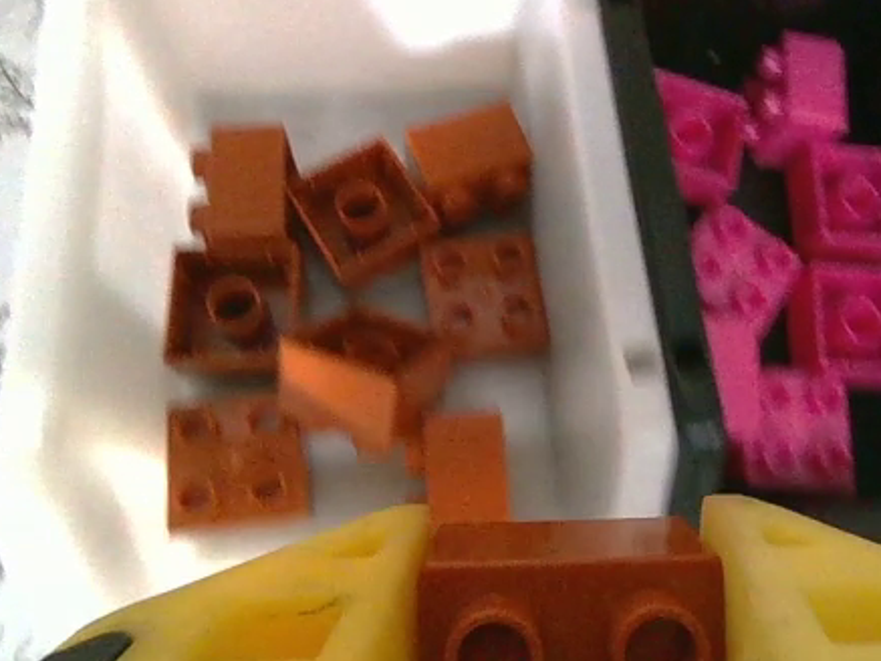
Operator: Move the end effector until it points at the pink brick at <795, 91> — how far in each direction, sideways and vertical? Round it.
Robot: 0.07m right; 0.01m up
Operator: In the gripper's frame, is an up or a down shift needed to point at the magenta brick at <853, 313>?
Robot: down
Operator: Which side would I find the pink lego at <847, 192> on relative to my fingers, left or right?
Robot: right
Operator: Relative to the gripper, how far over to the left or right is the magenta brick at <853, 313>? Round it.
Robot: 0.09m right
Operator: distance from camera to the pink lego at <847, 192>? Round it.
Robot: around 0.25m
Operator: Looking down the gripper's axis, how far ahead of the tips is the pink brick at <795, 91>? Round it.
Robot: around 0.17m
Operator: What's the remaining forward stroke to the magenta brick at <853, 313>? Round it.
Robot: around 0.13m
